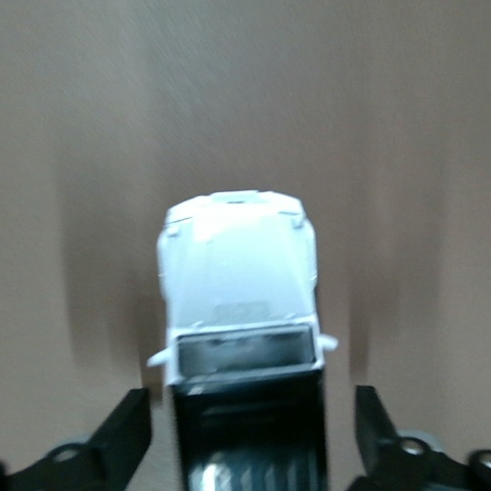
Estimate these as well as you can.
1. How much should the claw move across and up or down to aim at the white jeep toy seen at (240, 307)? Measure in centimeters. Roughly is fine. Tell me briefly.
I'd say 0 centimeters left and 5 centimeters up.
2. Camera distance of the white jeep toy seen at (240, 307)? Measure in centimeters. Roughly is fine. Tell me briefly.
Its depth is about 12 centimeters.
